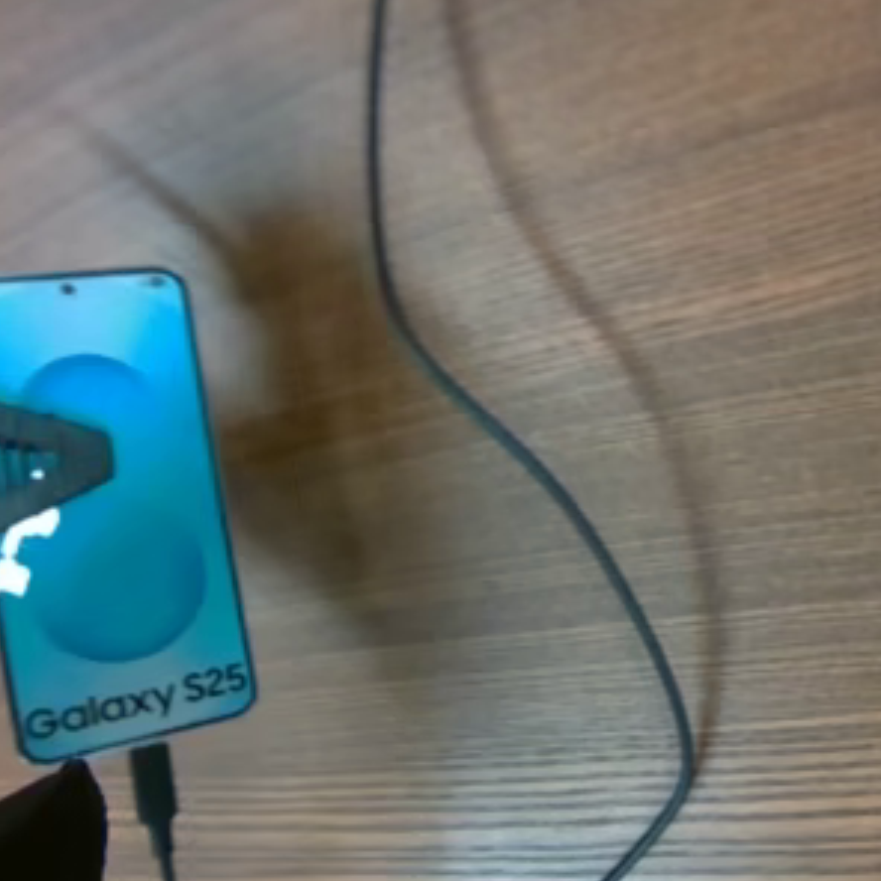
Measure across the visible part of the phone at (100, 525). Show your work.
Physical size: about 14.0 cm
Edges: (56, 276), (139, 739)
Size in the image = sqrt((139 - 56)^2 + (739 - 276)^2) = 470 px
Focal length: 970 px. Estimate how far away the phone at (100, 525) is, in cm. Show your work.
Depth = focal length * physical size / size in the image = 970 * 14.0 / 470 = 28.9 cm
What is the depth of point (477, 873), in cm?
34.1
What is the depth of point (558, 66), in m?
0.290
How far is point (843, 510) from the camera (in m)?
0.274
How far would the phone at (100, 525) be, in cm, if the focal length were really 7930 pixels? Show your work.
Depth = focal length * physical size / size in the image = 7930 * 14.0 / 470 = 236.2 cm
